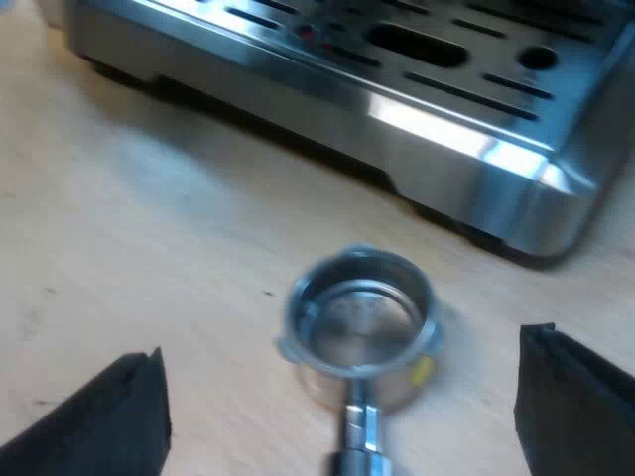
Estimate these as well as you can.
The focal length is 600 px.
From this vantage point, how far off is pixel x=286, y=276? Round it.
Close to 11 in.

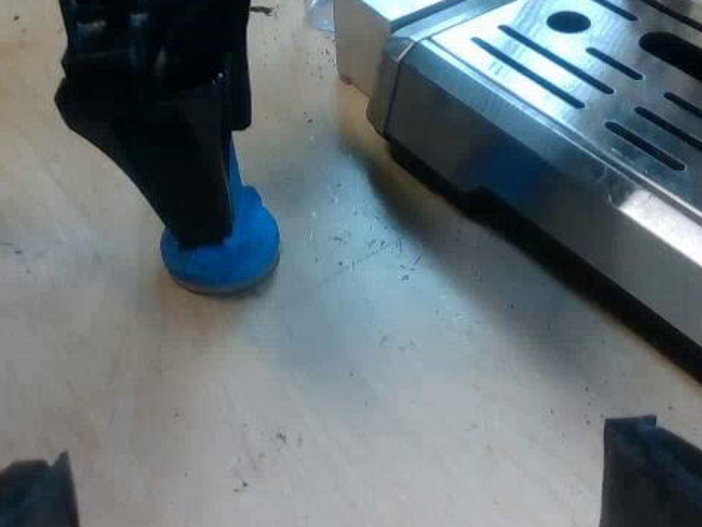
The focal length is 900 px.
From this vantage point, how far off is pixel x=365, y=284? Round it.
Close to 15 in.

